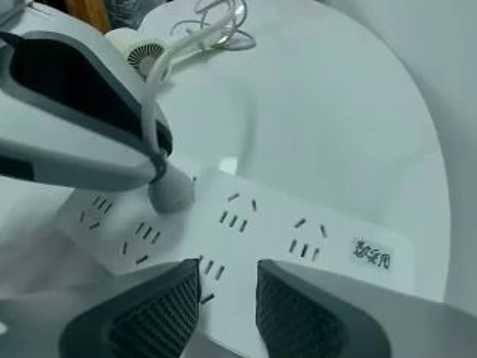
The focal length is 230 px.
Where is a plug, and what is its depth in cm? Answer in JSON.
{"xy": [172, 188], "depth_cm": 12.9}
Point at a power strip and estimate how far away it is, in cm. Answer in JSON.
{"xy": [307, 239], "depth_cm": 12.0}
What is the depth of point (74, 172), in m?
0.08
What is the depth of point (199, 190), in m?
0.15
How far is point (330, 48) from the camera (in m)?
0.36
